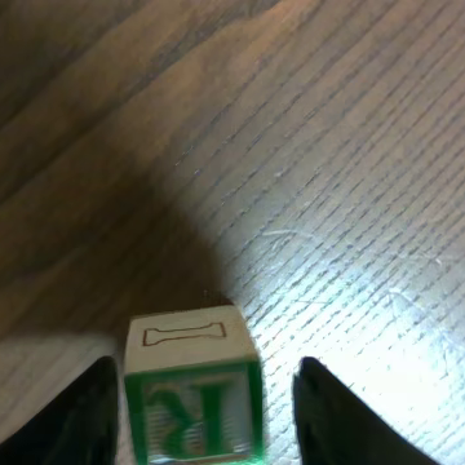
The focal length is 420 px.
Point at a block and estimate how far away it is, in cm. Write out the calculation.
Pixel: (193, 363)
Endpoints: (126, 389), (261, 384)
Span in the image = sqrt((261 - 126)^2 + (389 - 384)^2) = 135 px
Actual span ≈ 2.7 cm
Depth = focal length * actual span / span in the image = 420 * 2.7 / 135 = 8.4 cm
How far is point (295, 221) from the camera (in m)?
0.115
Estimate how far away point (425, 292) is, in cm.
12.4
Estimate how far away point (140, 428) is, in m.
0.083
